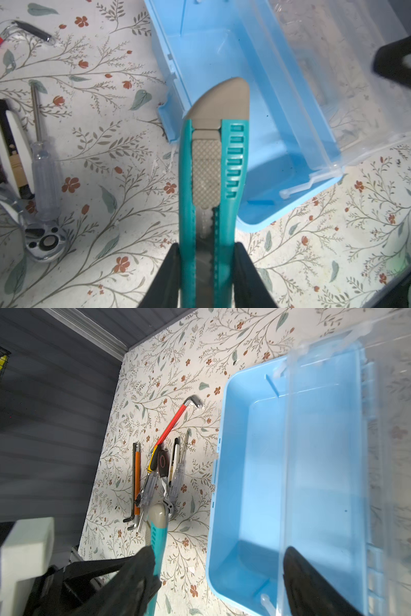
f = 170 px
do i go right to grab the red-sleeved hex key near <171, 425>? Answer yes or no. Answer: no
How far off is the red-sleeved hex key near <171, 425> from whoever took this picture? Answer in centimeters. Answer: 41.4 cm from the camera.
